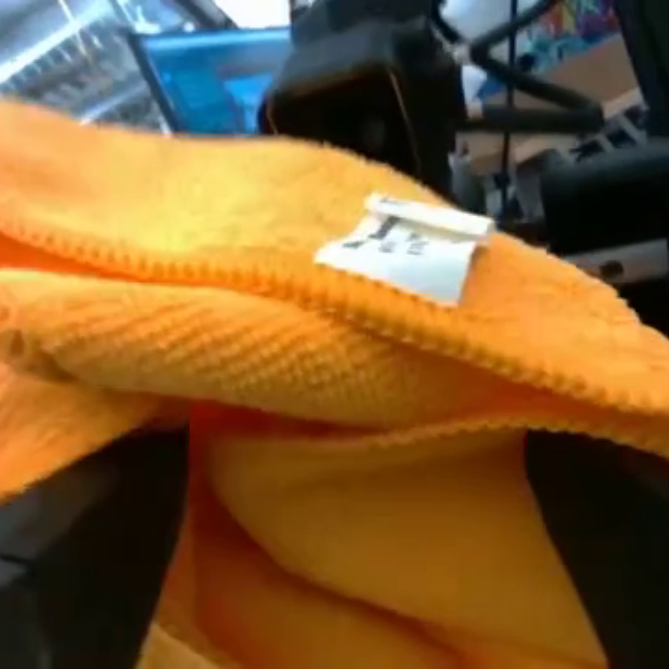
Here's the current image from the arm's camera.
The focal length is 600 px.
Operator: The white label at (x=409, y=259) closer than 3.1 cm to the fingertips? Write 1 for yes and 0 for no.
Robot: 0
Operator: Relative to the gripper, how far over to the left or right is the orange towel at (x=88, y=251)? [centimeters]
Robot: My estimate is 4.0 cm to the left.
